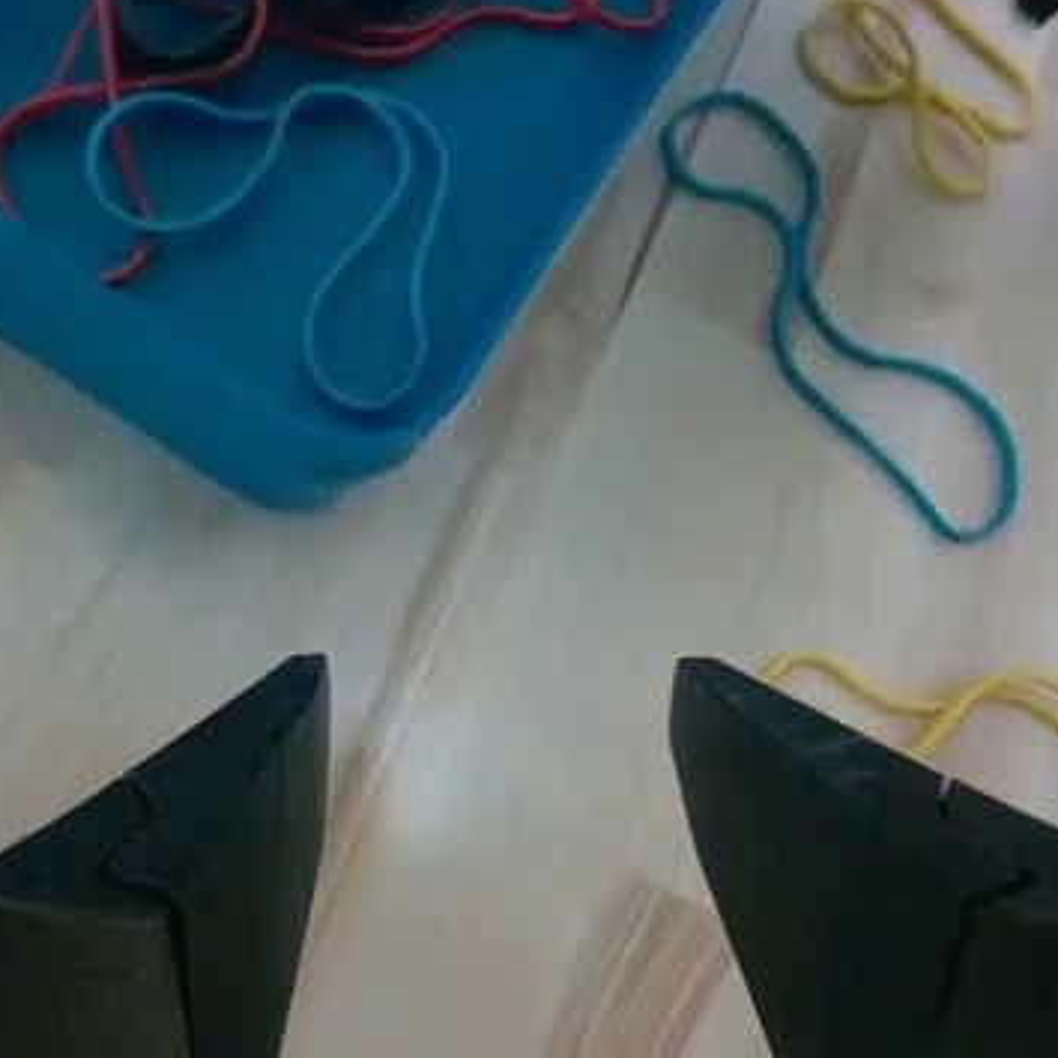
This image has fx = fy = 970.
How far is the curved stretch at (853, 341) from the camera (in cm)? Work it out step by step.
True size ~ 13.6 cm
Endpoints: (681, 107), (994, 534)
Size in the image = sqrt((994 - 681)**2 + (534 - 107)**2) = 529 px
Distance from the camera = focal length * true size / size in the image = 970 * 13.6 / 529 = 24.9 cm
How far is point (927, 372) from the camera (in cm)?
24.9
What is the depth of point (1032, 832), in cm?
6.6
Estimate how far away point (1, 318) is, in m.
0.183
